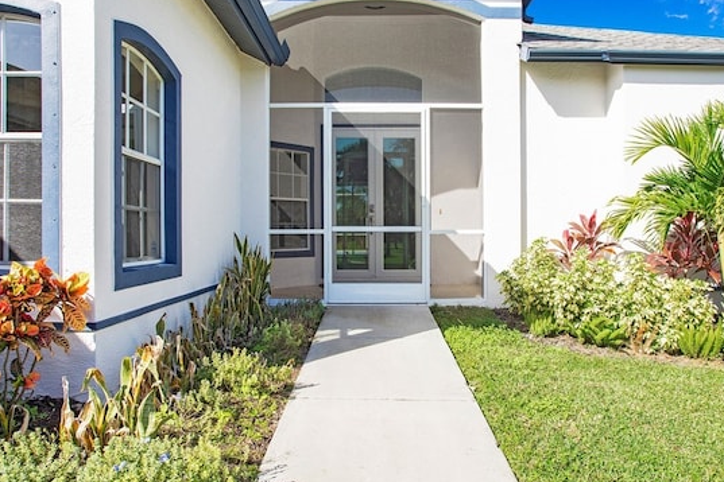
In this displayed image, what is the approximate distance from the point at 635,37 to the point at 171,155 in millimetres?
8631

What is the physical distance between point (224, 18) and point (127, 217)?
304 cm

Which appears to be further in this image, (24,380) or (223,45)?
(223,45)

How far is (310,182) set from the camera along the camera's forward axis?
9.64 m

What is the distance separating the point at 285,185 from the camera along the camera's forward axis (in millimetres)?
9297

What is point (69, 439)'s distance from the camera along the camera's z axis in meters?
3.12

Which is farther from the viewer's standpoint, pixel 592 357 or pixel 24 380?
pixel 592 357

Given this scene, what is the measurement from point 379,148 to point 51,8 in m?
5.19

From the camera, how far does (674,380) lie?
4.71 meters

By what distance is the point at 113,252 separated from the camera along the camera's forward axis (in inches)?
160

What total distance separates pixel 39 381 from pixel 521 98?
6.96 meters

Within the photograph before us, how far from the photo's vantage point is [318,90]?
8848 mm

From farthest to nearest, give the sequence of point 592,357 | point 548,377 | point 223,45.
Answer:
point 223,45 > point 592,357 > point 548,377

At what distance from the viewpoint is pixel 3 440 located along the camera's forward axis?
3.00 meters

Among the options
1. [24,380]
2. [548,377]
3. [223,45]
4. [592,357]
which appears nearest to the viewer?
[24,380]

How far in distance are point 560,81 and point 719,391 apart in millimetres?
5000

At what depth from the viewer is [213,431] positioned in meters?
3.42

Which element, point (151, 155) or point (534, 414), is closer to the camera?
point (534, 414)

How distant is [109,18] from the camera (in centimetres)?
400

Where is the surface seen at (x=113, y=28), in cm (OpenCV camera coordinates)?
(-194, -167, 405)

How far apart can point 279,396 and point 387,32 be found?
6.95 m

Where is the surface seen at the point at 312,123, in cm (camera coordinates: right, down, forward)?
(-92, -219, 940)

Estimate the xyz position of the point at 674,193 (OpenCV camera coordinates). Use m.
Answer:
(3.75, -0.57, 5.87)
